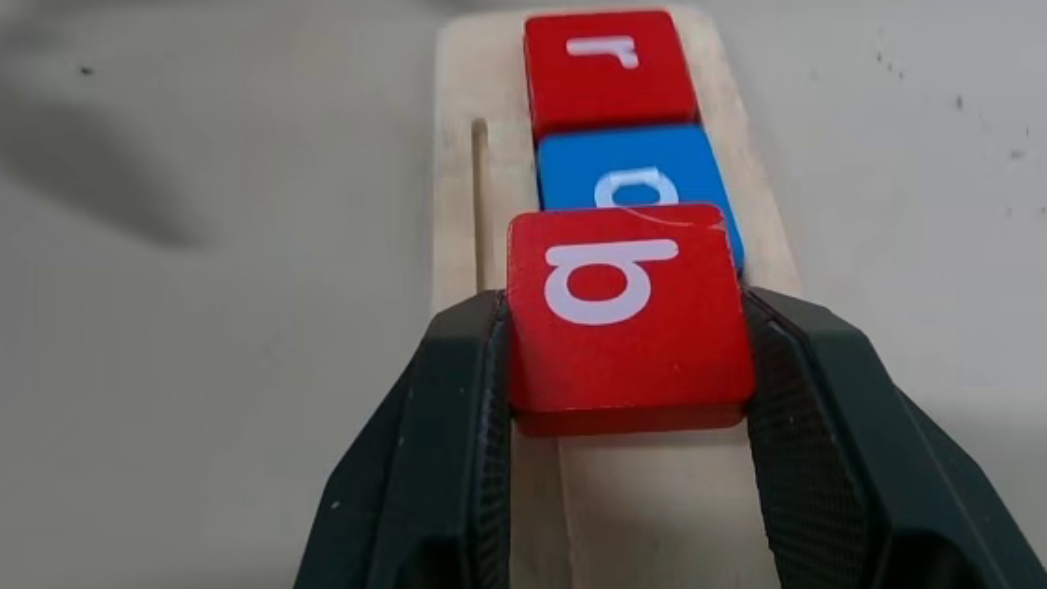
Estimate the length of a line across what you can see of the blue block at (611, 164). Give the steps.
Physical size ≈ 3.3 cm
Opposite edges: (540, 142), (728, 201)
Size in the image = √((728 − 540)² + (201 − 142)²) = 197 px
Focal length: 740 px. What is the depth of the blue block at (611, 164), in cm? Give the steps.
Depth = focal length × physical size ÷ size in the image = 740 × 3.3 ÷ 197 = 12.4 cm
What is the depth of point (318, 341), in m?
0.12
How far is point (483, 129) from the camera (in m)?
0.14
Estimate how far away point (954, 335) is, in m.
0.12
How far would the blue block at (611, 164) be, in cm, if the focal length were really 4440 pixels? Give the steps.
Depth = focal length × physical size ÷ size in the image = 4440 × 3.3 ÷ 197 = 74.4 cm
